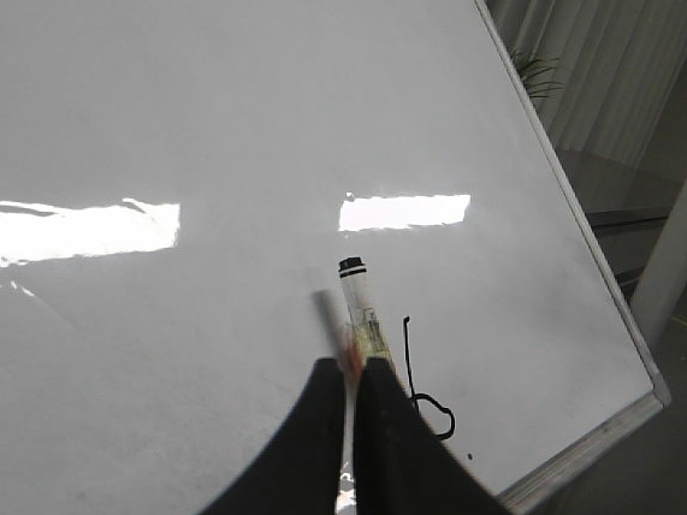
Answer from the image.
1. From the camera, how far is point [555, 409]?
17.6 in
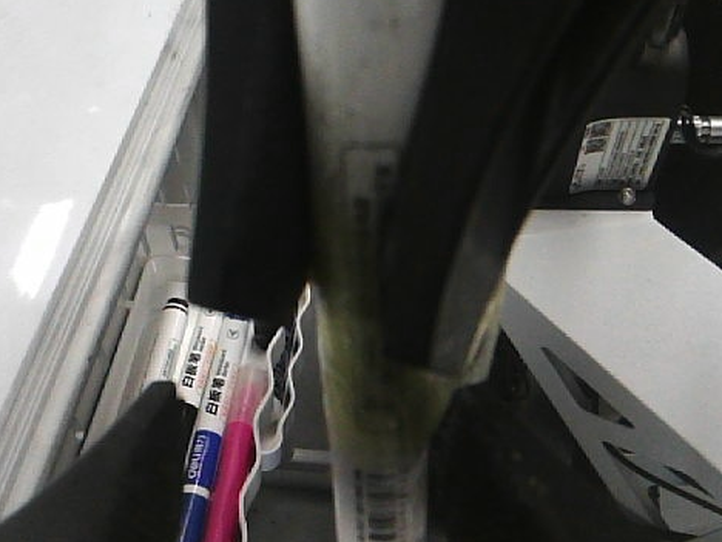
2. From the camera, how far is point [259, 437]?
15.5 in
